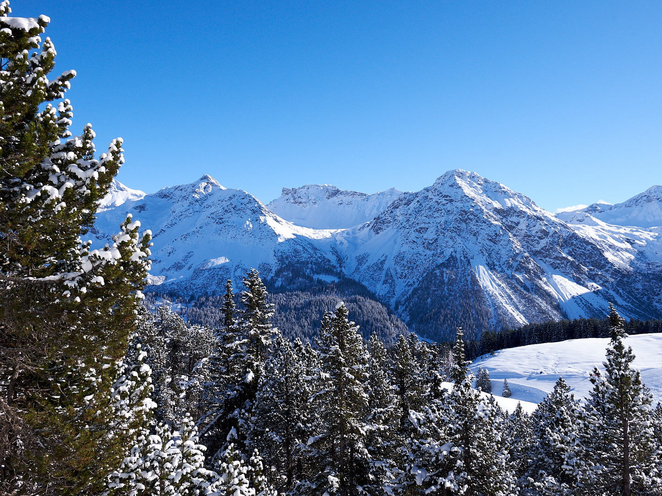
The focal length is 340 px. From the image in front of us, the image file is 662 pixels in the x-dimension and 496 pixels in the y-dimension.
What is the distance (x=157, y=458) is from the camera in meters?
9.64

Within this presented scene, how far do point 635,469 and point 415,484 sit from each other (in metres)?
13.0

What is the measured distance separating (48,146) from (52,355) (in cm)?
395

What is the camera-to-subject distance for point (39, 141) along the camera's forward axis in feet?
20.3

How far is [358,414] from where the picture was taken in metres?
20.0

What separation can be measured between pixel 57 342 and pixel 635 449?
27.9 meters

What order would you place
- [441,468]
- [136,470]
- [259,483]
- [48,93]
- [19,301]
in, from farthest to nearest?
1. [441,468]
2. [259,483]
3. [136,470]
4. [48,93]
5. [19,301]

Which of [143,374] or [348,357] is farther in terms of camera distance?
[348,357]

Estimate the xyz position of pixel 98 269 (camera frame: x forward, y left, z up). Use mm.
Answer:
(6006, 4124, -380)

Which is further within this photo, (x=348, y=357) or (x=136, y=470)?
(x=348, y=357)

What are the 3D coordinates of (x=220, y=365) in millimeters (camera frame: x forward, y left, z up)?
(24161, 7808, -8329)

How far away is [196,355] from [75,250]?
1575 inches

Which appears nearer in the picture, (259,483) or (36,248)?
(36,248)

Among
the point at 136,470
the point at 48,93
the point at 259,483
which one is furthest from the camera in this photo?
the point at 259,483

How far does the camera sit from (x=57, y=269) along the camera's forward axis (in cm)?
650

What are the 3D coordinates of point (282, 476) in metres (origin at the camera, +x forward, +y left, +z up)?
(24.53, 3.47, -16.33)

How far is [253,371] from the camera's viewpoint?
22.8 metres

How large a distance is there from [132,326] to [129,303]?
62cm

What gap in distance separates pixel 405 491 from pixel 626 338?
15344 millimetres

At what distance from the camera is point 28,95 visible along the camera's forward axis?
6.10m

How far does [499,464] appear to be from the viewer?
1797 cm

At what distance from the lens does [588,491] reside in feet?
72.0

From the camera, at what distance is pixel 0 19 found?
6008mm
